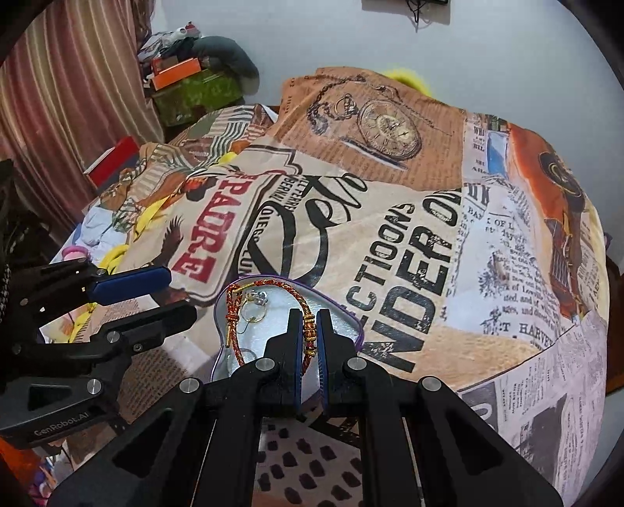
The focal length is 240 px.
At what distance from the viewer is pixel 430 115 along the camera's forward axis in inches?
16.54

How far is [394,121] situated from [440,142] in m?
0.106

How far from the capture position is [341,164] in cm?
36.2

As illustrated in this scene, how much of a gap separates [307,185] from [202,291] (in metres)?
0.166

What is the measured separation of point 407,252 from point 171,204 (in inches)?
10.62

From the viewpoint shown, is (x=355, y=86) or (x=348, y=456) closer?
(x=348, y=456)

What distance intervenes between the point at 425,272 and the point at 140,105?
5.874 feet

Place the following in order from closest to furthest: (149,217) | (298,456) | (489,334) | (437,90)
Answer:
(298,456) < (489,334) < (149,217) < (437,90)

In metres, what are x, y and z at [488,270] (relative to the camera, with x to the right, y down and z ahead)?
(0.166, 0.011, 0.171)

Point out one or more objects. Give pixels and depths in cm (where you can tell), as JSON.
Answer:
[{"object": "printed cloth", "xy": [428, 242], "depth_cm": 19.4}, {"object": "purple box", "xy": [352, 324], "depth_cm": 14.9}, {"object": "ring", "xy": [255, 312]}, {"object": "red-and-gold bracelet", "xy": [309, 329]}]

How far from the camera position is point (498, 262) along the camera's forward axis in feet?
0.555

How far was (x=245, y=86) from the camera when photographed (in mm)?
1313

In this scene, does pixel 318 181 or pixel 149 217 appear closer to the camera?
pixel 318 181

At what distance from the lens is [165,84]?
0.910 metres

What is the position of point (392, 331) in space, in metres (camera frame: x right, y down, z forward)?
(0.065, 0.054, 0.164)

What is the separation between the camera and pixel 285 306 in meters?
0.165

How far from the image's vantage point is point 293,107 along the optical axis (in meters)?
0.392

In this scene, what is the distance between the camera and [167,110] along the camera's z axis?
116.8 centimetres
